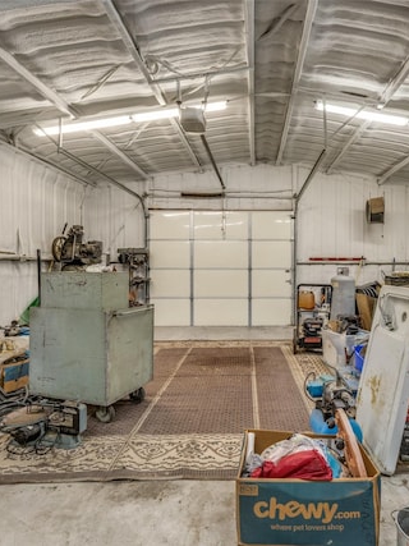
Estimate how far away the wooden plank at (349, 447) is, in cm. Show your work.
Edge pixels: (342, 409), (358, 478)
Physical span ≈ 37.5 cm
Apparent span = √((358 - 342)² + (478 - 409)²) = 71 px
Focal length ≈ 380 px
Distance = focal length × physical span / apparent span = 380 × 37.5 / 71 = 200.7 cm
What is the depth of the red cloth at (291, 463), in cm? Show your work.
Edge pixels: (251, 473), (332, 477)
Physical span ≈ 37.9 cm
Apparent span = √((332 - 251)² + (477 - 473)²) = 81 px
Distance = focal length × physical span / apparent span = 380 × 37.9 / 81 = 177.8 cm
